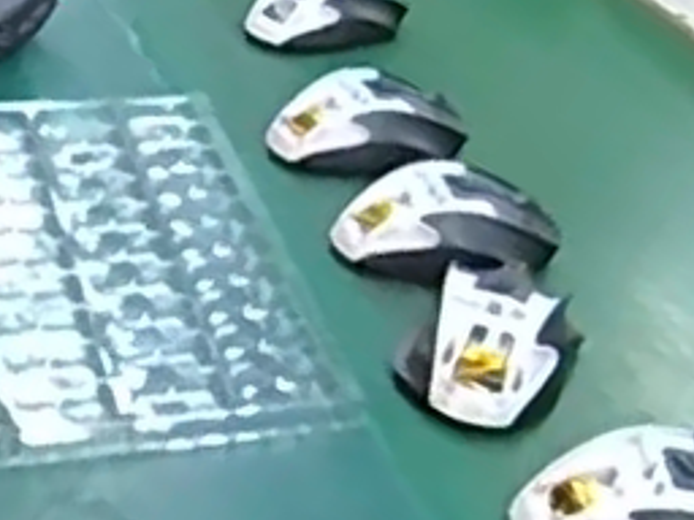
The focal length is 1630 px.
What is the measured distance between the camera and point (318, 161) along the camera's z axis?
922 mm

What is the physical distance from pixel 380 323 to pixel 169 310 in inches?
4.07

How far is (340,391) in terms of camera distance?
2.383 ft

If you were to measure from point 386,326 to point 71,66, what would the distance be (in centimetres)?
31.1

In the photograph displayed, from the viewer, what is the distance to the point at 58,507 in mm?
643

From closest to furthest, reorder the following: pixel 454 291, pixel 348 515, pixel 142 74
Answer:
pixel 348 515 → pixel 454 291 → pixel 142 74

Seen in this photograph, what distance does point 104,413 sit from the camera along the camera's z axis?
2.302 feet

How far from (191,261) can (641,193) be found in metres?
0.664

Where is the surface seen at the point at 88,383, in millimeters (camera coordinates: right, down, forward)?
(-114, 54, 719)

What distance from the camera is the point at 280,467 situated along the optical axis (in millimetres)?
679

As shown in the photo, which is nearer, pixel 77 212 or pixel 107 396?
pixel 107 396

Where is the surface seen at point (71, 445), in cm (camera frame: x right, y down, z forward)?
(-11.4, 7.7, 67.7)

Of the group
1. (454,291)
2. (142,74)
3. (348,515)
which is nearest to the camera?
(348,515)

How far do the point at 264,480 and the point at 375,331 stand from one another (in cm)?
13.3

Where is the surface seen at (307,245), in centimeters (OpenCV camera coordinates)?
(-2.0, -0.8, 84.4)

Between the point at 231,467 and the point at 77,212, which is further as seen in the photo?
the point at 77,212

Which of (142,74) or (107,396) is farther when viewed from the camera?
(142,74)

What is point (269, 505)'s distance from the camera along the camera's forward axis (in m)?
0.655

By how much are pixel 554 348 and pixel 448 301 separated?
52 mm

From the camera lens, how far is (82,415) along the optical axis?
69.8 cm

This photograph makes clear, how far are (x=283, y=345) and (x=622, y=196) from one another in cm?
70.1

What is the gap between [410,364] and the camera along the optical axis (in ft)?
2.435

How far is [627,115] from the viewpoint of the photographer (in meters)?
1.380
